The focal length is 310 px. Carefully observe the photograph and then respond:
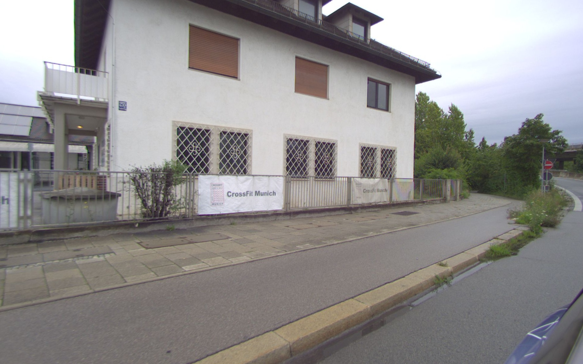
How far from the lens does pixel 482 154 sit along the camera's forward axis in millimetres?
61442

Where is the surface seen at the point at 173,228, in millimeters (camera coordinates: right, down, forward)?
(-2521, 965, 6647)

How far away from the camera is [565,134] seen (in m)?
25.5

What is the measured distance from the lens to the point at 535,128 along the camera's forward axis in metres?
27.2

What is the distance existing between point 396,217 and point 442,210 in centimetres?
314

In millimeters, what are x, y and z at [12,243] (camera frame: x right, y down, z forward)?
(-4531, 959, 4997)

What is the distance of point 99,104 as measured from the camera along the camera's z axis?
32.1ft

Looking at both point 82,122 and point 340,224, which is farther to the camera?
point 82,122

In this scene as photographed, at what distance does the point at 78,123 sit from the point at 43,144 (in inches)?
826

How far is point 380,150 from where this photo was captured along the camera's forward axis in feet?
49.0

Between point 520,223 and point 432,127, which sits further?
point 432,127

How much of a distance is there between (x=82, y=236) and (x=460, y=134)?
5446 cm

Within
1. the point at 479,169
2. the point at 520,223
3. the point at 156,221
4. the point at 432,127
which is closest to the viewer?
the point at 156,221

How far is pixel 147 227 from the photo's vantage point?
249 inches

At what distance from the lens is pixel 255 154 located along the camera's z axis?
11107 millimetres

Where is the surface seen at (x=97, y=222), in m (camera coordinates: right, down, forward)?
(-3.69, 0.74, 5.86)

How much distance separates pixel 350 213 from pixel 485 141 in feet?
214

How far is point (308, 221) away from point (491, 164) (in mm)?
54858

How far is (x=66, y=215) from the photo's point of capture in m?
5.65

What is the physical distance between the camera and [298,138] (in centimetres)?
1234

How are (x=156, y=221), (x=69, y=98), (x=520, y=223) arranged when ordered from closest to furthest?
(x=156, y=221), (x=69, y=98), (x=520, y=223)

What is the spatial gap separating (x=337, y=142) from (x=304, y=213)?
5012 mm

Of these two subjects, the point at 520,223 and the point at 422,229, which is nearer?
the point at 422,229
